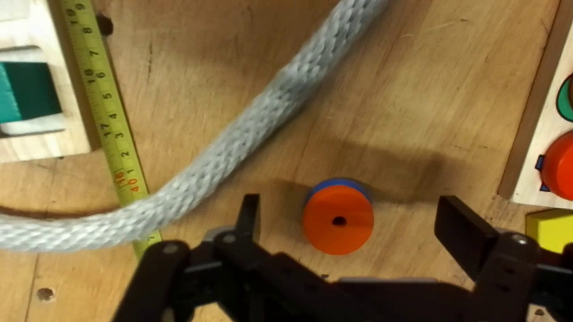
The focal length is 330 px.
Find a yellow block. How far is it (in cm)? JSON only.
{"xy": [550, 230], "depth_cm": 18.5}
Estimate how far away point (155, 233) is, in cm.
18.8
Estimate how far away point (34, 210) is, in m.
0.182
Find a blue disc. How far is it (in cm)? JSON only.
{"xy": [339, 182], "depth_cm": 17.9}
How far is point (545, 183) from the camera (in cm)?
17.4
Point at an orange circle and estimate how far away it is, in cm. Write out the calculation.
Location: (339, 237)
Edges: (338, 178), (338, 255)
Size in pixels = 255 − 178 = 77 px
Actual size ≈ 4.2 cm
Distance from the camera = focal length × actual size ÷ size in pixels = 330 × 4.2 ÷ 77 = 18.0 cm
